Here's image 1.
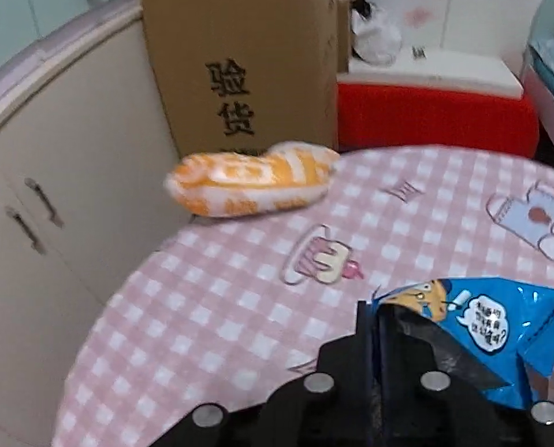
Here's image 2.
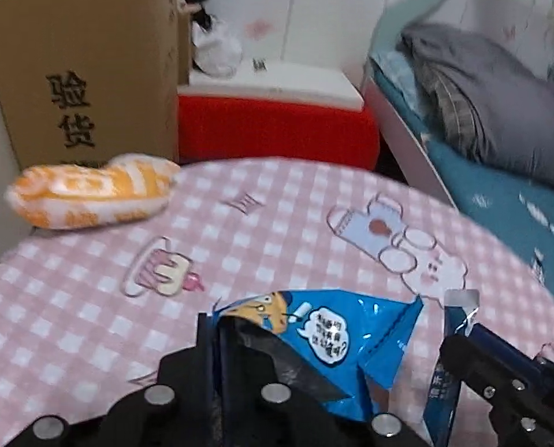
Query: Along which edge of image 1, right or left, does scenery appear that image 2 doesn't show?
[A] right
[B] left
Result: [B]
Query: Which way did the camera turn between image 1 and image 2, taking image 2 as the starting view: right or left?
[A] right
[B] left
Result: [B]
